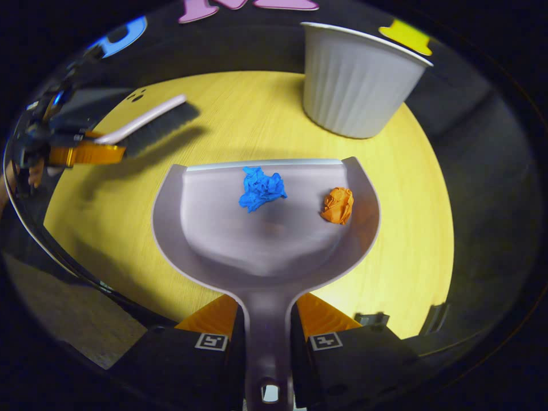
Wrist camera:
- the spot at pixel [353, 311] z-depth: 190 mm
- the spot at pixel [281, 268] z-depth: 158 mm
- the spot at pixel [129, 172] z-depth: 287 mm
